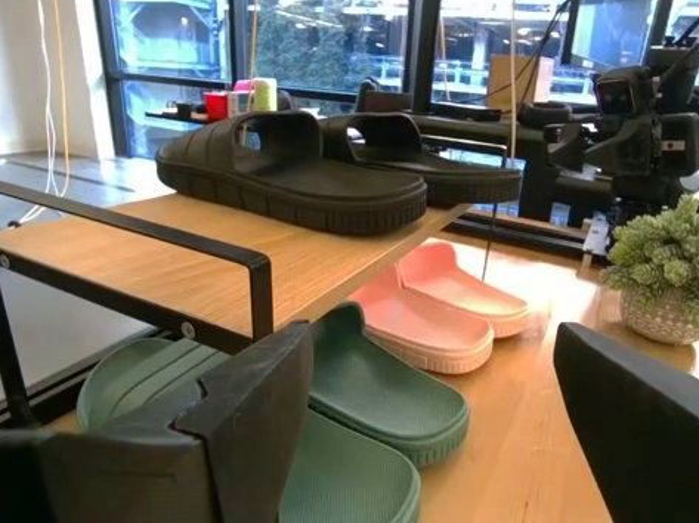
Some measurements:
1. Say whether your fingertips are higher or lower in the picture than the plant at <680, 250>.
Lower.
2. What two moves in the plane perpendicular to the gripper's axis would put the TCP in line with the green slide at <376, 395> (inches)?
Left by 1.0 in and down by 6.3 in.
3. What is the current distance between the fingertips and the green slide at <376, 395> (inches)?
10.3 in.
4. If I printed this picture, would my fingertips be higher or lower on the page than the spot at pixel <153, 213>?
Lower.
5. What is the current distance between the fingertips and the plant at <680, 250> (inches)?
16.8 in.
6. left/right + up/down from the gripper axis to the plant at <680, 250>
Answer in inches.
Right by 10.1 in and down by 3.5 in.
